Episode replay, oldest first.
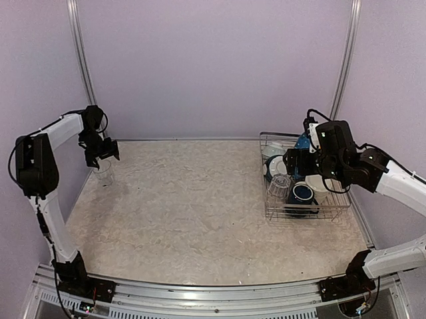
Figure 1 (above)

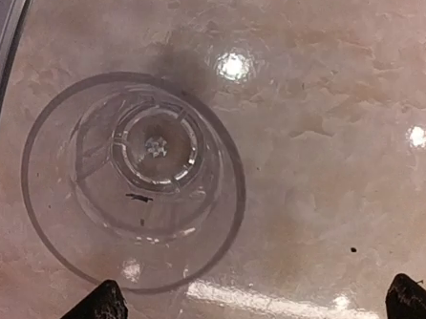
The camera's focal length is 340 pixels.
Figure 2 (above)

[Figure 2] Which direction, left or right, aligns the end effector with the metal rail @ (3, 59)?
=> left
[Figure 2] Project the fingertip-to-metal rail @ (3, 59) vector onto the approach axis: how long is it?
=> 0.132m
